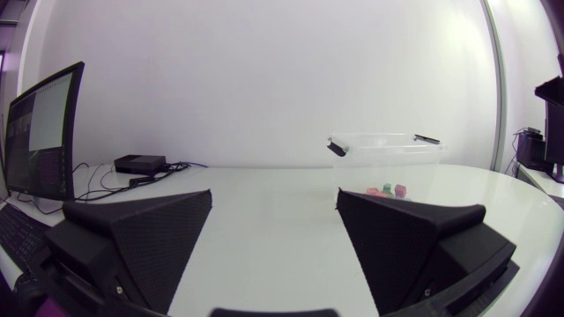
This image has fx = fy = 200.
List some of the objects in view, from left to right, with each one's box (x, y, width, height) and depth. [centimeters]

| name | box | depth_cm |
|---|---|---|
| clear plastic bin | [329, 133, 118, 69] | 36.8 |
| red block | [395, 184, 11, 14] | 37.8 |

